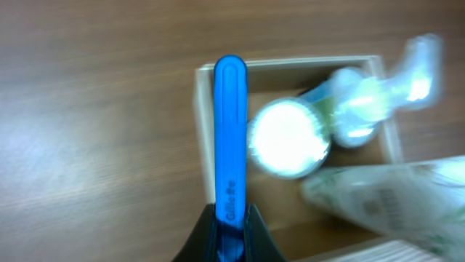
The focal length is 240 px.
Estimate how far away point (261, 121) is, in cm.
23.3
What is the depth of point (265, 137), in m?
0.232
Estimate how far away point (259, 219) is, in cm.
7.7
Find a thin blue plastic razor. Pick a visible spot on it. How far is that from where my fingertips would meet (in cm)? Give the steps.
Where the fingertips would meet: pixel (230, 215), depth ≈ 9.5 cm
Thin blue plastic razor: pixel (229, 76), depth ≈ 7.6 cm
Forward = object depth - fingertip depth = 7.6 - 9.5 = -1.9 cm
Right of the fingertips ≈ 0.0 cm
Down from the fingertips ≈ -5.1 cm
Straight-line distance = sqrt(forward^2 + right^2 + down^2) = sqrt((-1.9)^2 + 0.0^2 + (-5.1)^2) = 5.4 cm
